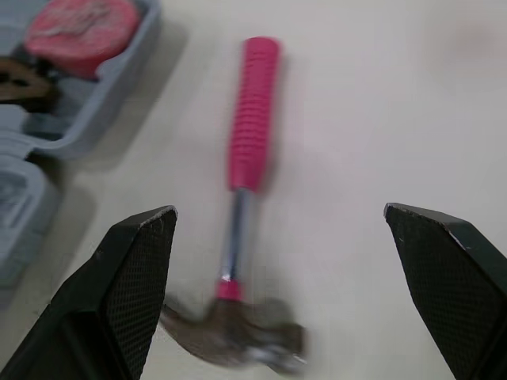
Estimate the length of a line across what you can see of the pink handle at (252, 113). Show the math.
True size ≈ 2.0 cm
Edge pixels: (235, 111), (270, 116)
Size in pixels = √((270 − 235)² + (116 − 111)²) = 35 px
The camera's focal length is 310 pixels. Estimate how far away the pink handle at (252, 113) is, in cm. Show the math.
Distance = focal length × true size ÷ size in pixels = 310 × 2.0 ÷ 35 = 17.7 cm
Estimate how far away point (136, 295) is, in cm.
6.8
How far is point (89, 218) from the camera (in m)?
0.148
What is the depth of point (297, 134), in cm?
17.7
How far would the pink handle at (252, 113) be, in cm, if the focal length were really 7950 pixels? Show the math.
Distance = focal length × true size ÷ size in pixels = 7950 × 2.0 ÷ 35 = 454.3 cm
